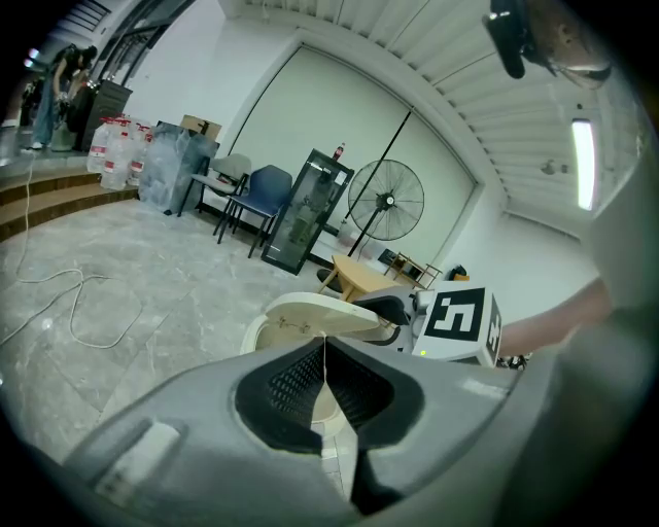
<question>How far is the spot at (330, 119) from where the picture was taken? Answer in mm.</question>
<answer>around 1522 millimeters</answer>
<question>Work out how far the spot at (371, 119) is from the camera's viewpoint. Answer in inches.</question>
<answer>around 61.2 inches</answer>
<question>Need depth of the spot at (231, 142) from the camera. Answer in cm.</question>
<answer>around 143.5 centimeters</answer>
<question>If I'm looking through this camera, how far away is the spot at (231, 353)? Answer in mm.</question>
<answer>around 552 millimeters</answer>
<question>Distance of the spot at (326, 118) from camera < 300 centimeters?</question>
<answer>yes</answer>
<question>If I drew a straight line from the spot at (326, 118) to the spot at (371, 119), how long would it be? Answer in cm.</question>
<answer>around 57.9 centimeters</answer>
